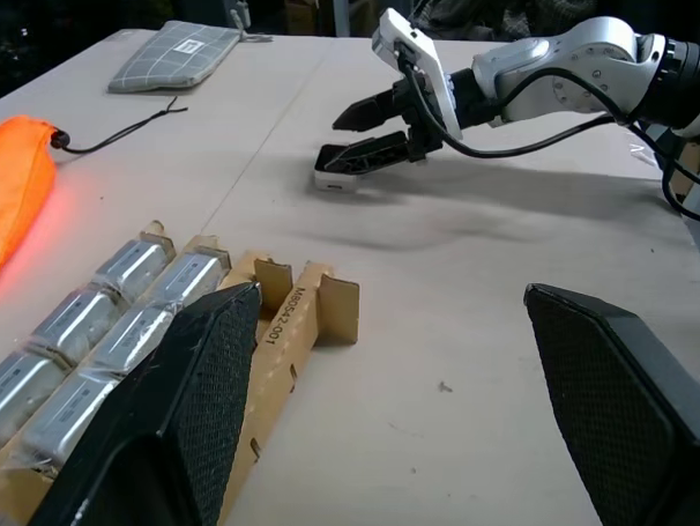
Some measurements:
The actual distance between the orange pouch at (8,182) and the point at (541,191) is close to 44.3 cm.
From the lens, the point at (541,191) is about 39.0 cm away.
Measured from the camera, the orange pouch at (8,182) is 37.0 cm away.
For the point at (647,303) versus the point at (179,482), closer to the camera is the point at (179,482).
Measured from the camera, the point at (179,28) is 67.6 cm away.
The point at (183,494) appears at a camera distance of 6.2 cm.
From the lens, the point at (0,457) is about 19.9 cm away.
